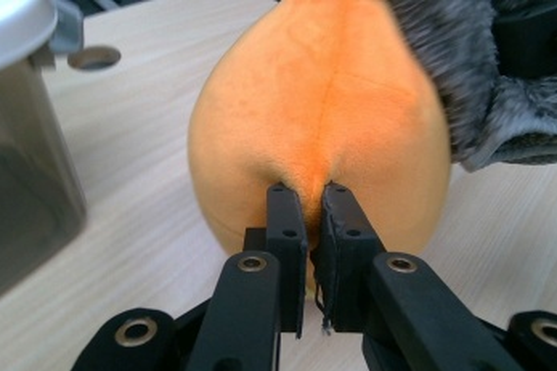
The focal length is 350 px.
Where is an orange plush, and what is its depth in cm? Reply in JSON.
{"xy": [320, 113], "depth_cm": 10.6}
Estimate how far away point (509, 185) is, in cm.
27.6
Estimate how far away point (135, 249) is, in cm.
21.1
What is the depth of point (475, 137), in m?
0.136
